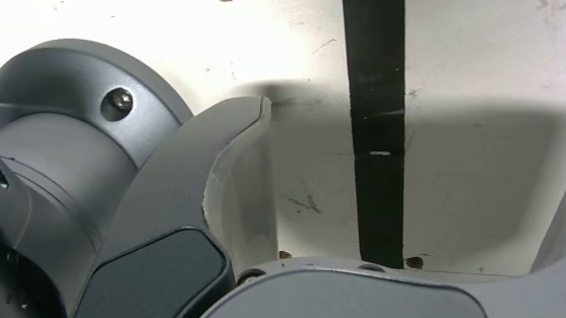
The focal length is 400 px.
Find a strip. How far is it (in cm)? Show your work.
Position in the image: (376, 97)
Opposite edges: (350, 98), (404, 98)
Apparent size = 404 - 350 = 54 px
Actual size ~ 2.0 cm
Distance = focal length * actual size / apparent size = 400 * 2.0 / 54 = 14.8 cm
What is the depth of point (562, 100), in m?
0.133
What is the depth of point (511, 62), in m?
0.130
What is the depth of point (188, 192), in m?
0.082
